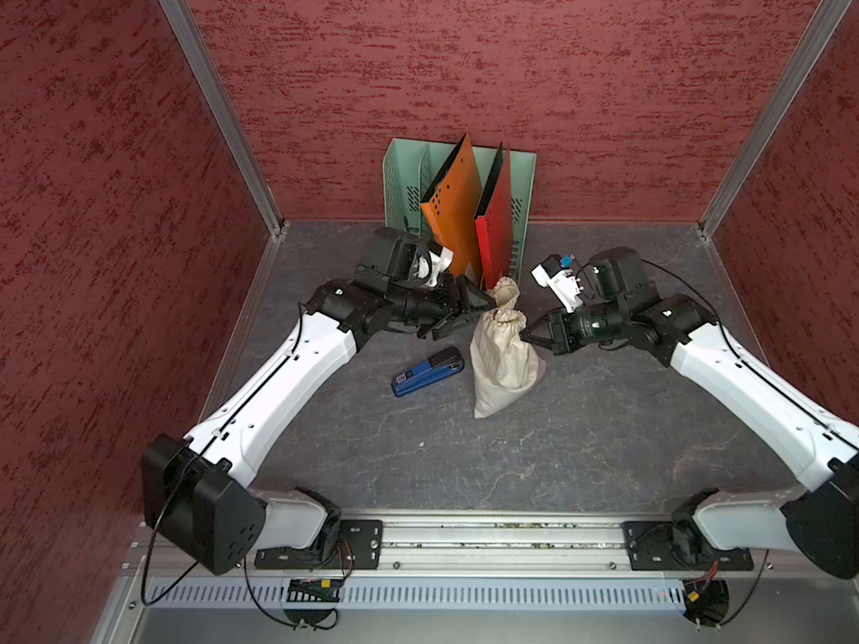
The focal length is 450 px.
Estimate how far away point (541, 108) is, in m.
1.002
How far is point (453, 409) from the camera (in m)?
0.909
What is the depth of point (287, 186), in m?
1.182
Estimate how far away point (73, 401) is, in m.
0.642
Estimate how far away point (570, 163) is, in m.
1.117
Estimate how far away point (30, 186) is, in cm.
57.5
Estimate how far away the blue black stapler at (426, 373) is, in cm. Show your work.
Edges: (391, 390), (460, 356)
Actual span ≈ 15.4 cm
Apparent span = √((460 - 391)² + (390 - 356)²) = 77 px
Depth = focal length · actual span / apparent span = 450 · 15.4 / 77 = 90.0 cm
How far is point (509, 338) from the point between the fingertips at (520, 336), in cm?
2.3
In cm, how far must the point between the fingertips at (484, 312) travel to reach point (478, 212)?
19.4
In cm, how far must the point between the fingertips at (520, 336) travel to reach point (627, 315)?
20.3
